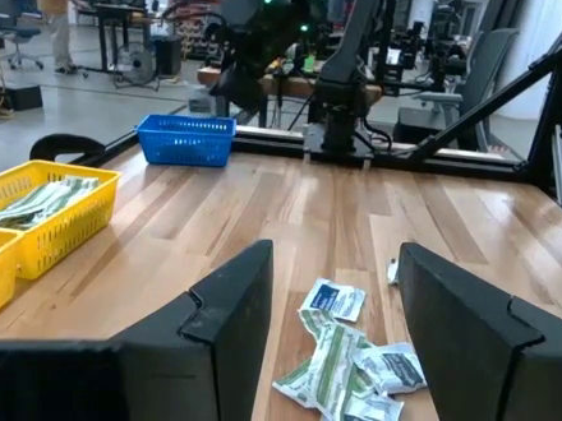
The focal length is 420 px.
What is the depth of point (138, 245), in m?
0.444
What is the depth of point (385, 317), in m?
0.371
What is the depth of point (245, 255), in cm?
9.6
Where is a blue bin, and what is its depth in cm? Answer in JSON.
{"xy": [184, 140], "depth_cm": 65.8}
